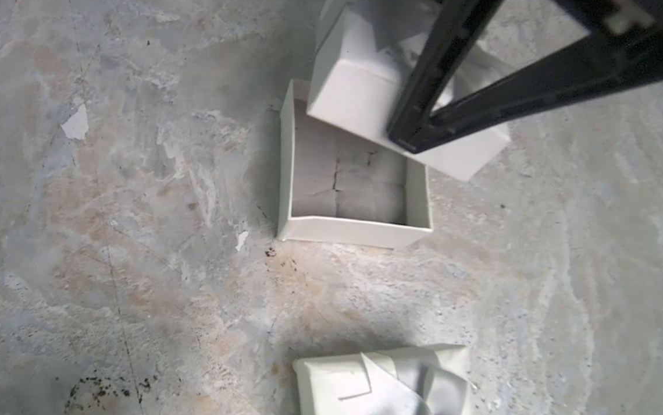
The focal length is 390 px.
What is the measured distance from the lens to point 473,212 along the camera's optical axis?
25.6 centimetres

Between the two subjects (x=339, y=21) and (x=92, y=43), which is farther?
(x=92, y=43)

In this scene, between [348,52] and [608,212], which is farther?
[608,212]

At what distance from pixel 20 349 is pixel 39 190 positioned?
7.9 centimetres

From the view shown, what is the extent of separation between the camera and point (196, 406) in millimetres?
176

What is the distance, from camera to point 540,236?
264 mm

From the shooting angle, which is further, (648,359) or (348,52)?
(648,359)

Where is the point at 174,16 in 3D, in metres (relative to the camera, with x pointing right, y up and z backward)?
(-0.098, 0.110, -0.240)

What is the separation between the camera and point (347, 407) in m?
0.162

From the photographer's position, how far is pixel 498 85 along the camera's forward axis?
0.498 ft

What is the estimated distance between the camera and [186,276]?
194 mm

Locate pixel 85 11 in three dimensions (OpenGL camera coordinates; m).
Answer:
(-0.149, 0.112, -0.224)

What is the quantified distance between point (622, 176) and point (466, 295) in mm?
131

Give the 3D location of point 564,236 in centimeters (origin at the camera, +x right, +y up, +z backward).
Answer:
(13.2, -1.9, -26.9)

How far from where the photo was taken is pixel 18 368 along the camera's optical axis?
0.156m

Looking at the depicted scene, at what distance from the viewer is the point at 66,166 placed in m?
0.192

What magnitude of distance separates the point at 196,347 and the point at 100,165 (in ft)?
0.354

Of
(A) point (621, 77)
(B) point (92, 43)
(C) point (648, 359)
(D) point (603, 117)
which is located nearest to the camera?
(A) point (621, 77)

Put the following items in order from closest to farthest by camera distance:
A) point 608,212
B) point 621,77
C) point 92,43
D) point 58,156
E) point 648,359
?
point 621,77 < point 58,156 < point 92,43 < point 648,359 < point 608,212

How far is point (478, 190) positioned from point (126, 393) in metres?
0.226

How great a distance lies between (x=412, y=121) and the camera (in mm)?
162

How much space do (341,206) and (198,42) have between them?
12.8cm

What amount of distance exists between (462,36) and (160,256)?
157 millimetres
